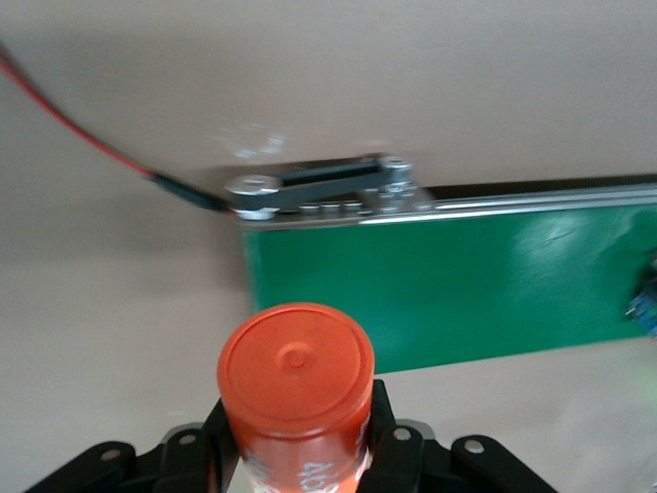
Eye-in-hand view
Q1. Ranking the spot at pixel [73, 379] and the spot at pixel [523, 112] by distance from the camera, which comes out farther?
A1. The spot at pixel [73, 379].

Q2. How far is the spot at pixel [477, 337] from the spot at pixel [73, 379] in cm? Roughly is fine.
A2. Approx. 38 centimeters.

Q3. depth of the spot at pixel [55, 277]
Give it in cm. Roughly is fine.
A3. Approx. 32 centimeters.

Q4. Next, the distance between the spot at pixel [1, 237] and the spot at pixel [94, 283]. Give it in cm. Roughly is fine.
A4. Approx. 7 centimeters.

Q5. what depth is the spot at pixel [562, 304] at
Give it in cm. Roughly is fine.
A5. Approx. 34 centimeters.

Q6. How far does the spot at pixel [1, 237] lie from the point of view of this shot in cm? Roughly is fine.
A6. Approx. 29 centimeters.

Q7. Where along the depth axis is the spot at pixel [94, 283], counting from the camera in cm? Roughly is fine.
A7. Approx. 33 centimeters.

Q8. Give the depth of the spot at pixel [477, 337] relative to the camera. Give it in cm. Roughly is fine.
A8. Approx. 34 centimeters.

